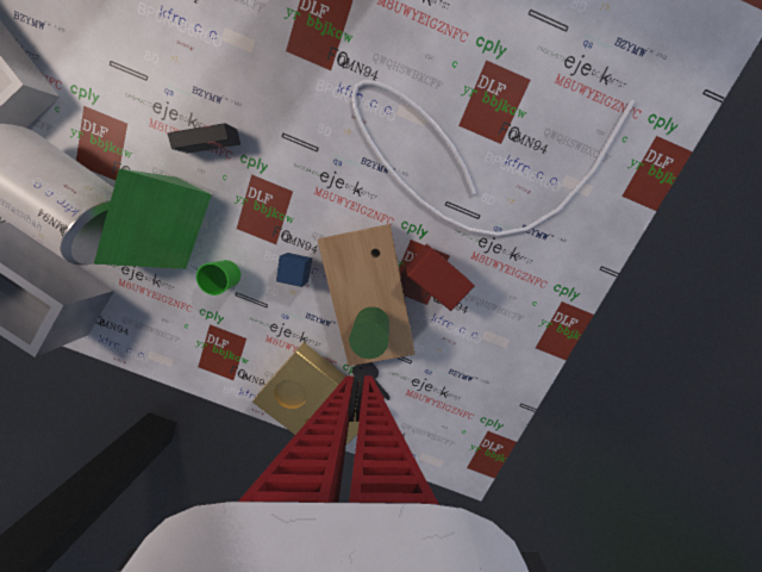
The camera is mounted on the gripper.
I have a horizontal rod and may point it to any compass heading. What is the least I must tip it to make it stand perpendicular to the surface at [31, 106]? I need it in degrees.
0
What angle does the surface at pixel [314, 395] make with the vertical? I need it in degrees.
90
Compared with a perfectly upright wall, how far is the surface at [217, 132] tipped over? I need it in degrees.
90
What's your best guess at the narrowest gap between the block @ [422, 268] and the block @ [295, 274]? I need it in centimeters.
9.6
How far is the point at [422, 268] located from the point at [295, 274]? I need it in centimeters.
12.0
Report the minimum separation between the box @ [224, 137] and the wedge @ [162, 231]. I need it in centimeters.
2.5
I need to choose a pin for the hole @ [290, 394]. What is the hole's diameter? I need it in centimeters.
3.5
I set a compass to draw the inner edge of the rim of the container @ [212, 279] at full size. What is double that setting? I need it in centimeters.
3.0
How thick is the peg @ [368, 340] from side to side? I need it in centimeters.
3.4
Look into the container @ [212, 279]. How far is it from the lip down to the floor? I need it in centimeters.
2.2
